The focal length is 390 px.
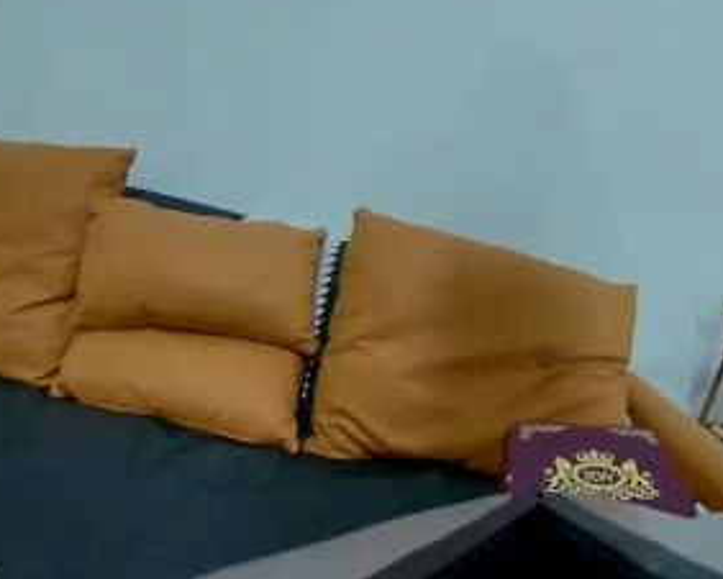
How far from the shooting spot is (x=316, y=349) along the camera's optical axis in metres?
0.628

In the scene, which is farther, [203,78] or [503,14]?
[203,78]

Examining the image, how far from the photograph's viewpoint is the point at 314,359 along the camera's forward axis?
66.0 cm

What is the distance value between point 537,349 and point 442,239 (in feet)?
0.763

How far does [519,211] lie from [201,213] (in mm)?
610

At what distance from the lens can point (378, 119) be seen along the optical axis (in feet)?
2.364

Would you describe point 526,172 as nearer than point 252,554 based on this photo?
No

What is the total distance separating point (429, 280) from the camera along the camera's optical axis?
590 millimetres

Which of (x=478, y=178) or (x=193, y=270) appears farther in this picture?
(x=478, y=178)

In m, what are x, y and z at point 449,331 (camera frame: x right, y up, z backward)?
(0.126, -0.063, -0.566)

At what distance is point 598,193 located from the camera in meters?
0.696

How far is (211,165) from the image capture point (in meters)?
0.768

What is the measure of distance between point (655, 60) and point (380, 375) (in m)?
0.858

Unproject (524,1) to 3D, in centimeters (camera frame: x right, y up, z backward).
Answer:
(26.5, 58.3, -62.5)

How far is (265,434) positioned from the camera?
1.825 ft

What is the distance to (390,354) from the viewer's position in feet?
1.873

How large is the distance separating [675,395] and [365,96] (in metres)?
1.069

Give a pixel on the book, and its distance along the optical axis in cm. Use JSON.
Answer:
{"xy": [598, 472], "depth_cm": 26.5}
